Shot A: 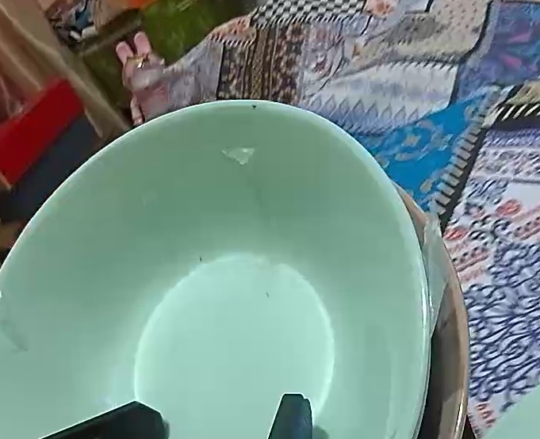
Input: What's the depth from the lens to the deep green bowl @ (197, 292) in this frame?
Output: About 6.7 inches.
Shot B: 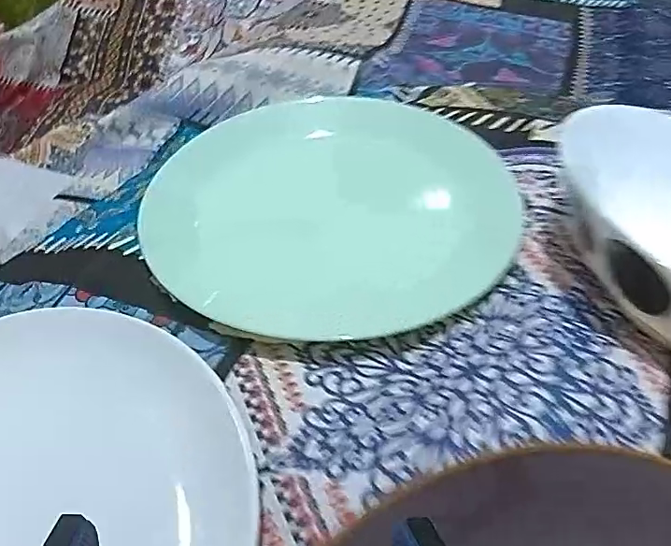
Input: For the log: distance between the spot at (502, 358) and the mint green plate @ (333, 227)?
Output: About 4.3 inches.
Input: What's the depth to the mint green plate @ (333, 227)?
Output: About 10.8 inches.
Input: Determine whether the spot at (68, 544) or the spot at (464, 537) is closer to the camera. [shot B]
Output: The spot at (68, 544).
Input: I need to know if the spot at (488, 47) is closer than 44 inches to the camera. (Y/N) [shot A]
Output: Y.
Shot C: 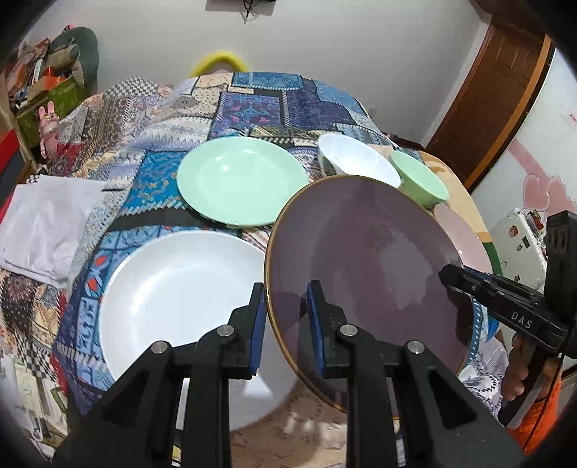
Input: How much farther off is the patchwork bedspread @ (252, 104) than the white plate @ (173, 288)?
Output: About 15.8 inches.
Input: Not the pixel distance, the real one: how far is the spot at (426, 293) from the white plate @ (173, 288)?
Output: About 8.9 inches.
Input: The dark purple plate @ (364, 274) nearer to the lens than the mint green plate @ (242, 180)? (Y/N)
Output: Y.
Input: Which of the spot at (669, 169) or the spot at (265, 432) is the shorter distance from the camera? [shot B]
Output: The spot at (265, 432).
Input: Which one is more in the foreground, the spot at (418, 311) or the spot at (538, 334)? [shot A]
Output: The spot at (418, 311).
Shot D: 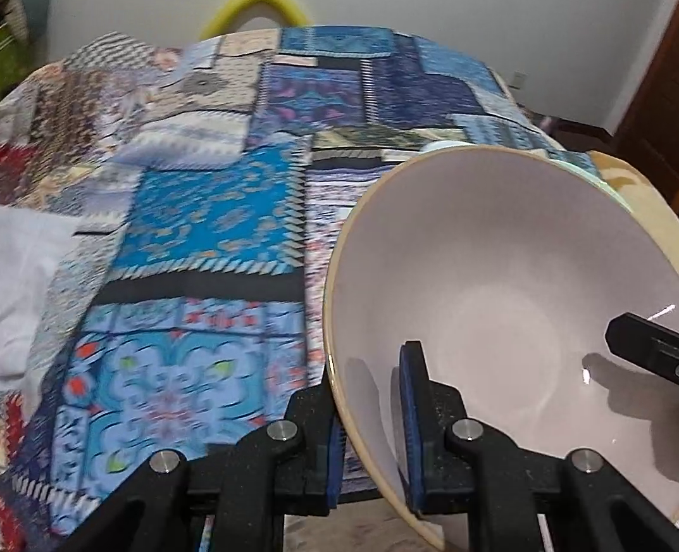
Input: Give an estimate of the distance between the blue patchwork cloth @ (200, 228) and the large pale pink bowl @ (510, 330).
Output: About 10.9 inches.
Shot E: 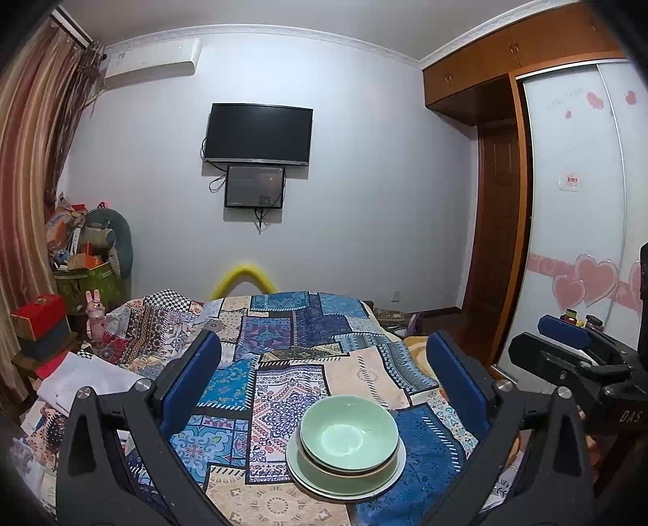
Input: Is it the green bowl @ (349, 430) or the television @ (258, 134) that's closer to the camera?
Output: The green bowl.
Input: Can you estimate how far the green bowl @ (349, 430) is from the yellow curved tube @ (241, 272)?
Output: About 58.0 inches.
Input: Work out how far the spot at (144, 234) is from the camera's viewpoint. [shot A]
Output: About 6.8 inches.
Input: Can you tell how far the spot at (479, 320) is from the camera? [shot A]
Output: About 9.0 inches.
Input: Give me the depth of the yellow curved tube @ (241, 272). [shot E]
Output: About 65.3 inches.
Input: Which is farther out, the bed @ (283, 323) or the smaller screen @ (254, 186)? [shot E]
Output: The smaller screen.
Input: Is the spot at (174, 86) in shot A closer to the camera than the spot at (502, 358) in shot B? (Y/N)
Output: N.
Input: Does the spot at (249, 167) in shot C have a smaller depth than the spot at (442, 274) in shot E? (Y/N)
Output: Y.
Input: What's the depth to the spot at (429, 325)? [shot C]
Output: About 5.5 inches.
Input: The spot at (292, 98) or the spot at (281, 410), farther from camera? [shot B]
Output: The spot at (292, 98).
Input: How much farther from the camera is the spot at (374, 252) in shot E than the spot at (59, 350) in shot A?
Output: 70.3 inches.
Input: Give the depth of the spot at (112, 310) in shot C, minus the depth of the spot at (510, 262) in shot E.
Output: -61.1 inches.
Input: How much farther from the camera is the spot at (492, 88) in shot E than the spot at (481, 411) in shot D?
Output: 39.4 inches.
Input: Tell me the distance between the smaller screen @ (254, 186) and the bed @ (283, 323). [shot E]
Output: About 38.7 inches.
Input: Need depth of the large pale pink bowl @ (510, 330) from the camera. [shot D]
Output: About 5.7 inches.
